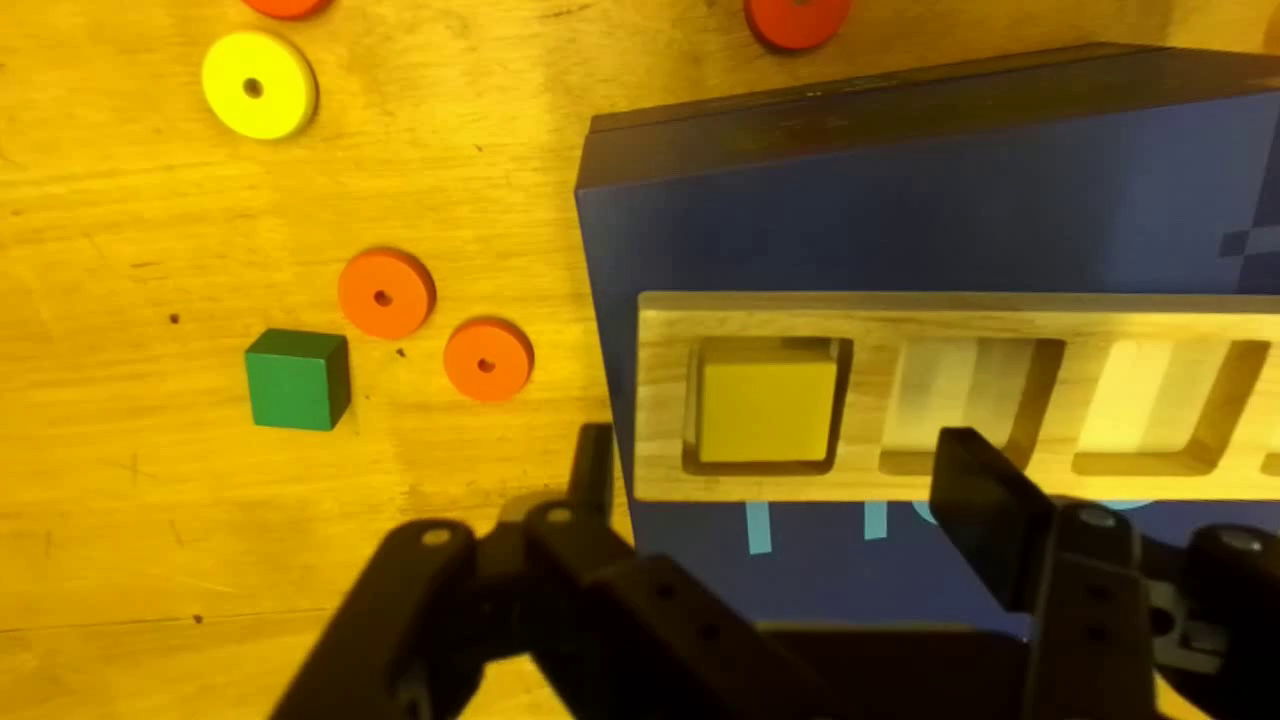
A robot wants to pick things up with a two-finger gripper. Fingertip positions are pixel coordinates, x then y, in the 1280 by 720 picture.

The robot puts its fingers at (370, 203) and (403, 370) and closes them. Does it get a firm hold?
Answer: Yes

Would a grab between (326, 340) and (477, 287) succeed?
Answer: No

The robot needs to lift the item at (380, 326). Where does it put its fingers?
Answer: [[314, 292], [462, 289]]

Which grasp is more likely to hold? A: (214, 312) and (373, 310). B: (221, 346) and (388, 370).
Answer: B

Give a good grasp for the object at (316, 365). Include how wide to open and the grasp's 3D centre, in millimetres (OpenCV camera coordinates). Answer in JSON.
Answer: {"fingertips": [[240, 369], [373, 374]], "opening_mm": 55, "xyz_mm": [-142, 3, 310]}

